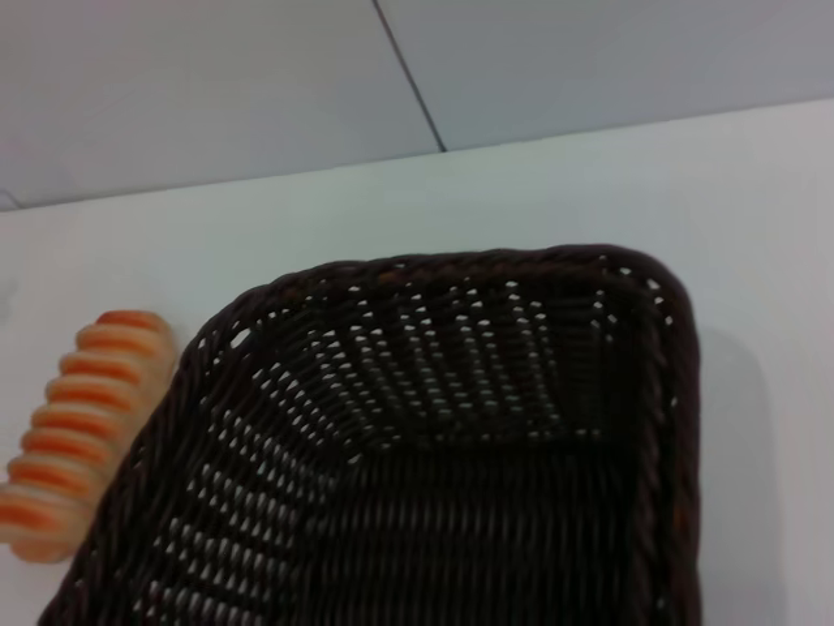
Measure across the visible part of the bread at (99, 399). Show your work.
Actual size ≈ 13.8 cm
Endpoints: (14, 553), (148, 313)
Apparent size = sqrt((148 - 14)^2 + (553 - 313)^2) = 275 px
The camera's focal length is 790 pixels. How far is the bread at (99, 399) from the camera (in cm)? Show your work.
Distance = focal length * actual size / apparent size = 790 * 13.8 / 275 = 39.6 cm
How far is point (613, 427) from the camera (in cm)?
33.8
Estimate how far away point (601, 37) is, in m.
0.414
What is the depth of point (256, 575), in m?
0.336
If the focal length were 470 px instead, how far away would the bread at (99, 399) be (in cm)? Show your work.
Distance = focal length * actual size / apparent size = 470 * 13.8 / 275 = 23.6 cm
